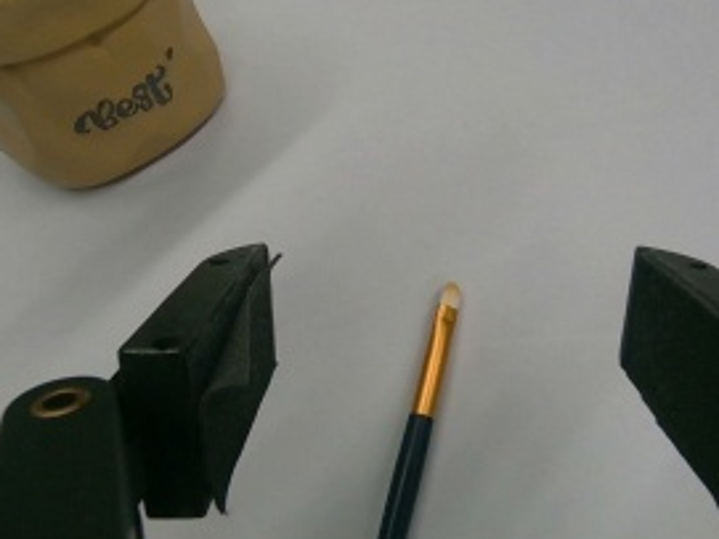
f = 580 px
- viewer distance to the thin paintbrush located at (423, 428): 16.5 cm.
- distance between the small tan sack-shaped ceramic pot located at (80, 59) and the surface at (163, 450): 13.8 cm.
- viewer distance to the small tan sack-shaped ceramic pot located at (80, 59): 16.9 cm.
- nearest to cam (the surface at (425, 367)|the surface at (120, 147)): The surface at (425, 367).
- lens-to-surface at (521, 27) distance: 23.1 cm.
